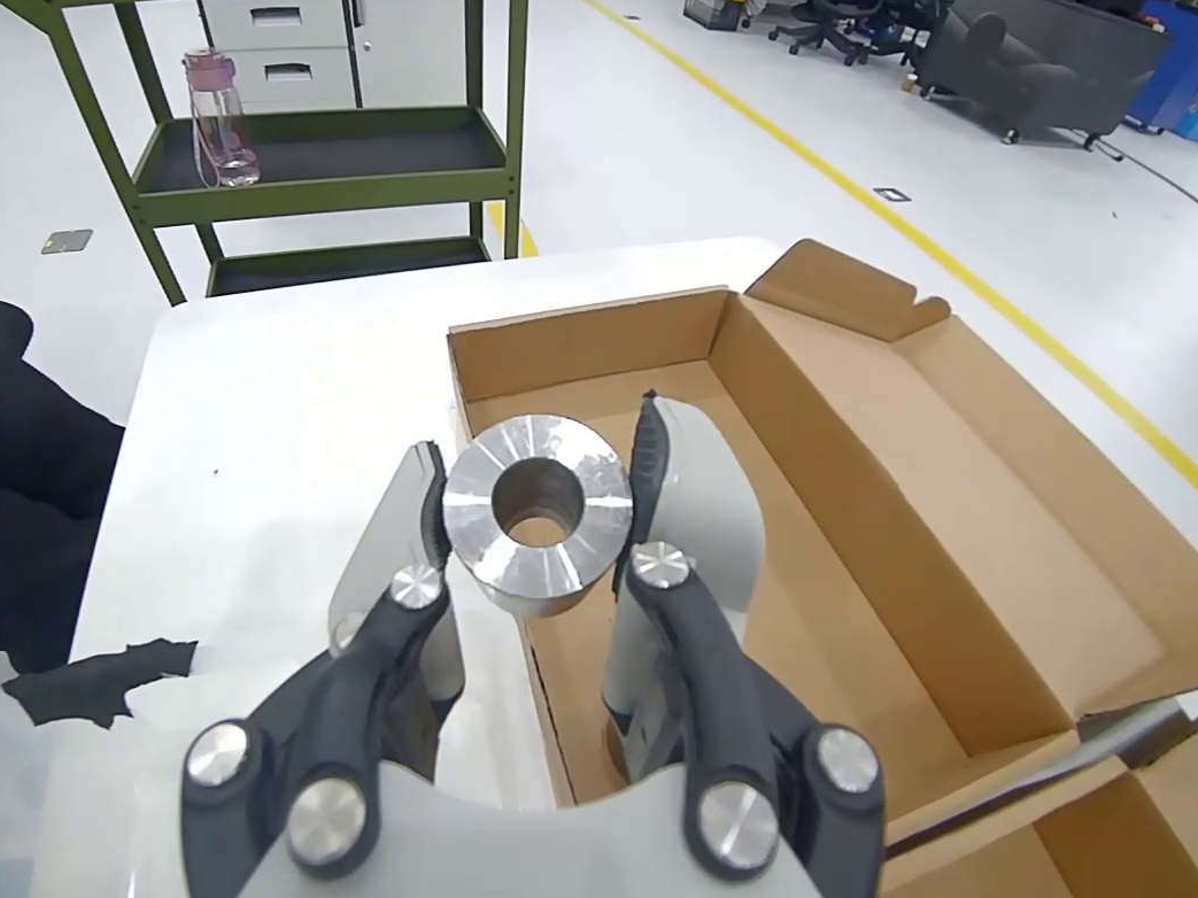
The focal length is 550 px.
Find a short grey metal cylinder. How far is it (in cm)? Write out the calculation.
Position in the image: (567, 453)
Opposite edges: (472, 574), (604, 441)
Span in the image = √((604 − 472)² + (574 − 441)²) = 187 px
Real span ≈ 3.8 cm
Depth = focal length × real span ÷ span in the image = 550 × 3.8 ÷ 187 = 11.2 cm
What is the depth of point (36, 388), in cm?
51.9
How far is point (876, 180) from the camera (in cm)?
204.0
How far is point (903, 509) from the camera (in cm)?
28.6
